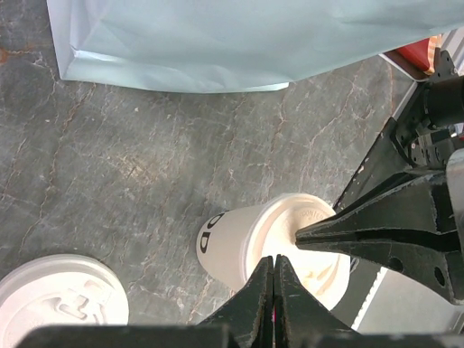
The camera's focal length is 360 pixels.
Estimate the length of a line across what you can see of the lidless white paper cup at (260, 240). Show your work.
Actual size ≈ 12.6 cm
Edges: (201, 229), (349, 258)
Apparent size = sqrt((349 - 201)^2 + (258 - 229)^2) = 151 px
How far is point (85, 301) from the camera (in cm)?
24.4
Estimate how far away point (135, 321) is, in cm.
28.5
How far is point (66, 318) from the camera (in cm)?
23.9
